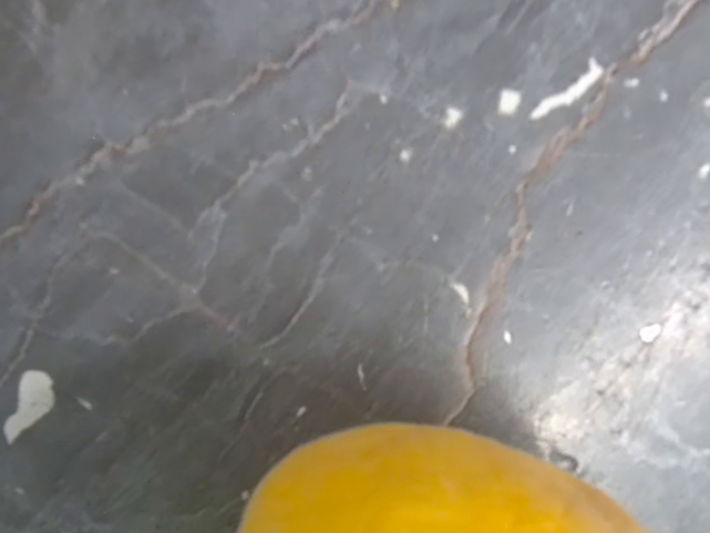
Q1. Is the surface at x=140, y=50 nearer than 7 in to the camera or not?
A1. Yes

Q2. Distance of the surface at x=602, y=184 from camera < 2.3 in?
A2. No

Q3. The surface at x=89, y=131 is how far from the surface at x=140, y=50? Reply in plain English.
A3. The Euclidean distance from the surface at x=140, y=50 to the surface at x=89, y=131 measures 0.5 in.

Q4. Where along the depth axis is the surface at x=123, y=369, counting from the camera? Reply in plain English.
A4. The depth of the surface at x=123, y=369 is 4.8 in.

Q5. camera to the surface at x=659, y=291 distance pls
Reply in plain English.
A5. The surface at x=659, y=291 appears at a camera distance of 5.0 in.

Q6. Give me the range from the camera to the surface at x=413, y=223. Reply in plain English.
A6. The range from the camera to the surface at x=413, y=223 is 4.8 in.

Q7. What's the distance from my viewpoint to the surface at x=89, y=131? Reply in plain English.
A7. The range from the camera to the surface at x=89, y=131 is 4.7 in.

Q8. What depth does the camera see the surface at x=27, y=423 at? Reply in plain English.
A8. The camera is separated from the surface at x=27, y=423 by 4.8 in.

